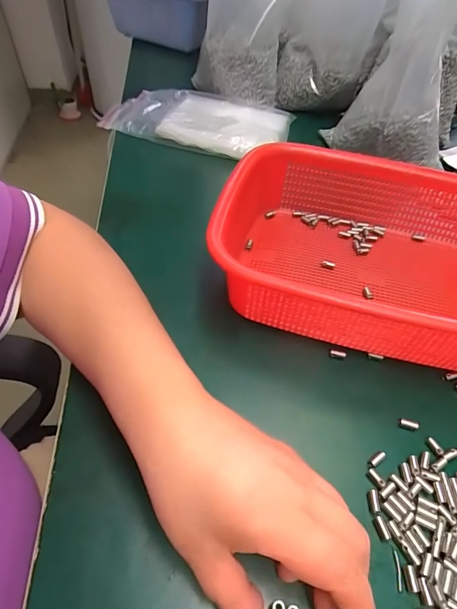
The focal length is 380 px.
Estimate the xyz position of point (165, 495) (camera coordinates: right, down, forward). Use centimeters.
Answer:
(-3.0, 9.3, 18.6)

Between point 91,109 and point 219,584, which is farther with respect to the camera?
point 91,109

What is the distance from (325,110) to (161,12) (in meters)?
0.401

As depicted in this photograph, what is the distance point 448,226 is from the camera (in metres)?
0.387

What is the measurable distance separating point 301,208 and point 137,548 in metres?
0.341

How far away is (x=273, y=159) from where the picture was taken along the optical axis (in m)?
0.382

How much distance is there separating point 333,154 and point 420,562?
1.119 feet

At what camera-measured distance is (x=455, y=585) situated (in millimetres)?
204

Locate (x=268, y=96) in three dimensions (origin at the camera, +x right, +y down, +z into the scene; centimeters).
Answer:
(6.2, -31.6, 57.3)

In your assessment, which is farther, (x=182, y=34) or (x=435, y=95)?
(x=182, y=34)

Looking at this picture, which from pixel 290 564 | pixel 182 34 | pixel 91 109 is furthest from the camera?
pixel 91 109

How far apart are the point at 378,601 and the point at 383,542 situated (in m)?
0.030

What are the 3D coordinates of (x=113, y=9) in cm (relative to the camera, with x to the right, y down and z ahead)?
(-24.6, -63.7, 83.2)

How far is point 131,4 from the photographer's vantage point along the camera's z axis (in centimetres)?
75.1

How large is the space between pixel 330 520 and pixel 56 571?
148 millimetres

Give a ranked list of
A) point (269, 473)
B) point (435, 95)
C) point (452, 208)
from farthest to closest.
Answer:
point (435, 95), point (452, 208), point (269, 473)

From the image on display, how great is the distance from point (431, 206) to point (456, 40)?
281mm

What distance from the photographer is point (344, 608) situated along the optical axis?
6.24 inches

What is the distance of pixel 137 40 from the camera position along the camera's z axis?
2.721 feet

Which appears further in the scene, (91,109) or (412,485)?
(91,109)

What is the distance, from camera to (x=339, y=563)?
6.26 inches

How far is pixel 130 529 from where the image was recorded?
21.8cm

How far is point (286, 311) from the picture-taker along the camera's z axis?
286mm
